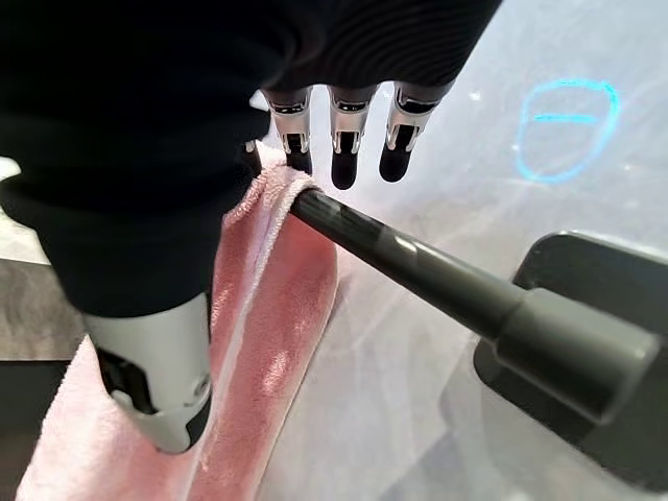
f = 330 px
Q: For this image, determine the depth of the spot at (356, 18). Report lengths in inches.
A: 3.1 in.
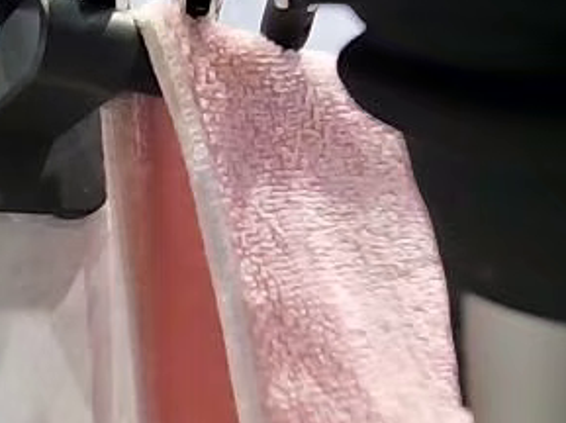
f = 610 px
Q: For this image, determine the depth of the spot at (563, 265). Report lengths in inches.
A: 2.8 in.
